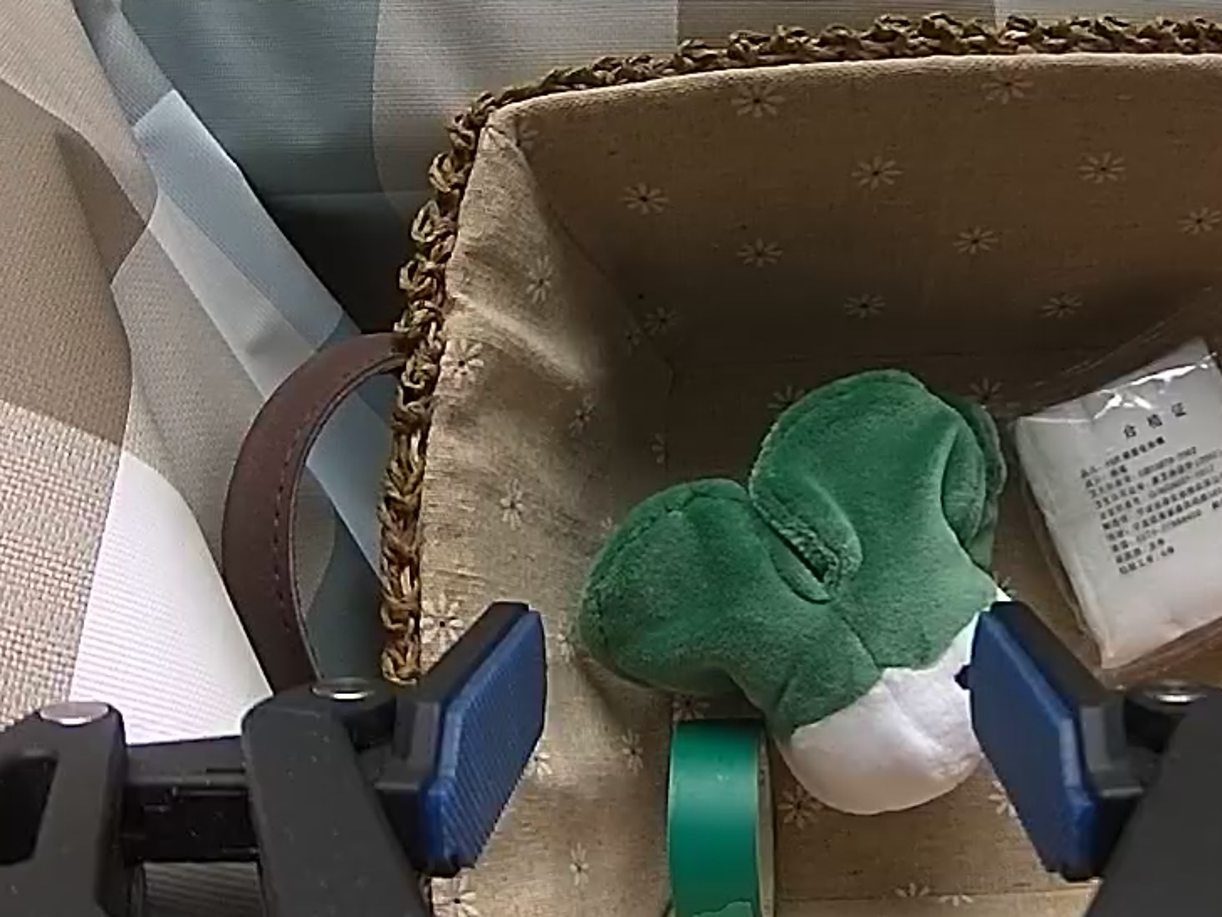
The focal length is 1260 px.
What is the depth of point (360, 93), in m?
0.245
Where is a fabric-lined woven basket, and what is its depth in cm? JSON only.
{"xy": [652, 249], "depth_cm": 25.7}
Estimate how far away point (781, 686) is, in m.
0.225
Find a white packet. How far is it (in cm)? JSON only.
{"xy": [1165, 521], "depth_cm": 25.4}
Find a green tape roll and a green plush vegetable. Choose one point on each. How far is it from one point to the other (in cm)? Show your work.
Green tape roll: at (717, 765), depth: about 22.6 cm
Green plush vegetable: at (830, 590), depth: about 22.6 cm
Difference across the image: about 4.0 cm
Depth difference = 22.6 - 22.6 = 0.0 cm
Total distance = sqrt(difference across the image^2 + depth difference^2) = sqrt(4.0^2 + 0.0^2) = 4.0 cm
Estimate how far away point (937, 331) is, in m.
0.279
